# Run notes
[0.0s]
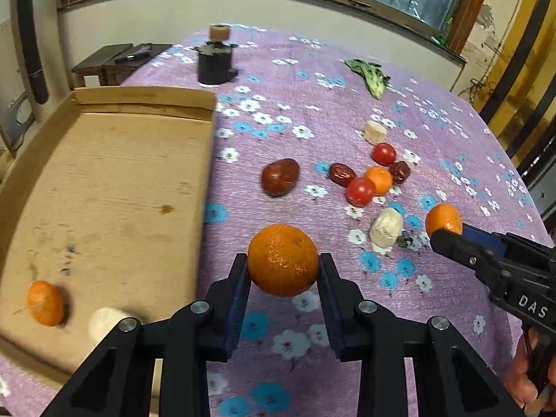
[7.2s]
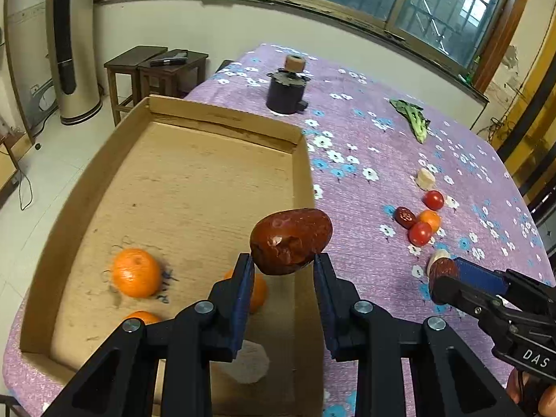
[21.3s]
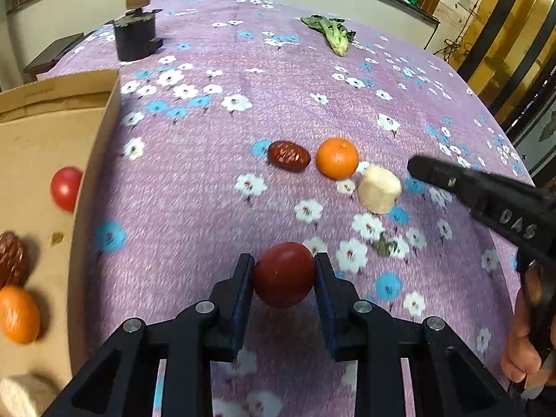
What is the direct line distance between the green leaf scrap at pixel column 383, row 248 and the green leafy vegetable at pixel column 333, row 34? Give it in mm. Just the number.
369

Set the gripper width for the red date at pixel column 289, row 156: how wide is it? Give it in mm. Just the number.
21

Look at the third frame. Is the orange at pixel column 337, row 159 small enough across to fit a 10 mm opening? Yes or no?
no

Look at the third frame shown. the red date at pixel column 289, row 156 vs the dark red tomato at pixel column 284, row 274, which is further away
red date

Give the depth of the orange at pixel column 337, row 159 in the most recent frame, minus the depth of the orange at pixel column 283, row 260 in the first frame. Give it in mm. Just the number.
73

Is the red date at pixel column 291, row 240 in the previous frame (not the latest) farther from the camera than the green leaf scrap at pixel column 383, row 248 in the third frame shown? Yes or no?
no

